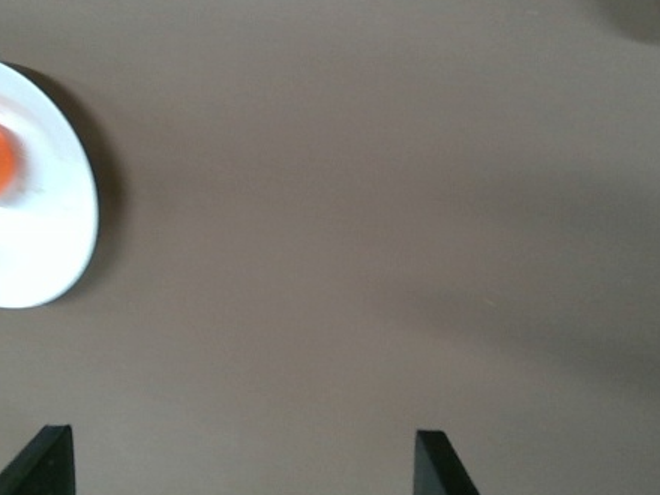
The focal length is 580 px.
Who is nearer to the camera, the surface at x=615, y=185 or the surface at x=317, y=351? the surface at x=615, y=185
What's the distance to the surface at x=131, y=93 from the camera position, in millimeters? 458 millimeters
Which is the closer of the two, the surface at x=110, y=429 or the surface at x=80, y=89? the surface at x=80, y=89
